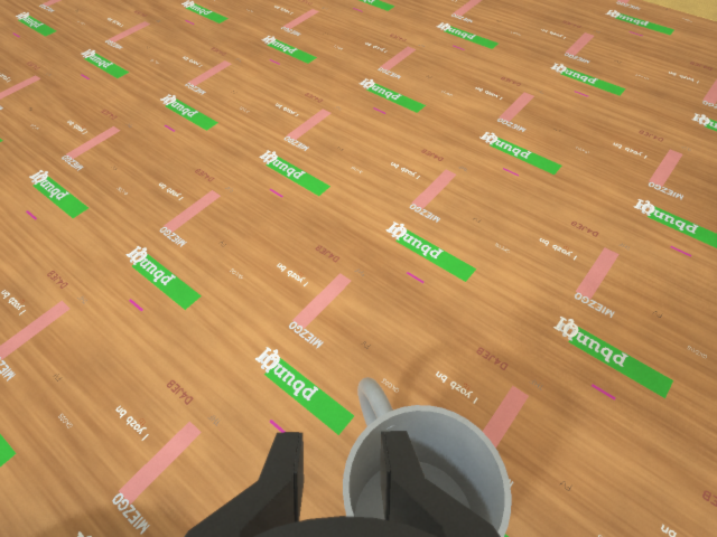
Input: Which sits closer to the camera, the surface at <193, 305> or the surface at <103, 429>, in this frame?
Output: The surface at <103, 429> is closer.
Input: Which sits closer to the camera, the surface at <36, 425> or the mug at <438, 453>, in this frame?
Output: The mug at <438, 453> is closer.
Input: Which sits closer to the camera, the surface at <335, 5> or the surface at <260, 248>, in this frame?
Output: The surface at <260, 248> is closer.
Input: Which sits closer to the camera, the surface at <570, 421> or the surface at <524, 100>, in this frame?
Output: The surface at <570, 421> is closer.
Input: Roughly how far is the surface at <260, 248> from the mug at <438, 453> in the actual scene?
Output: Looks like 234 millimetres.
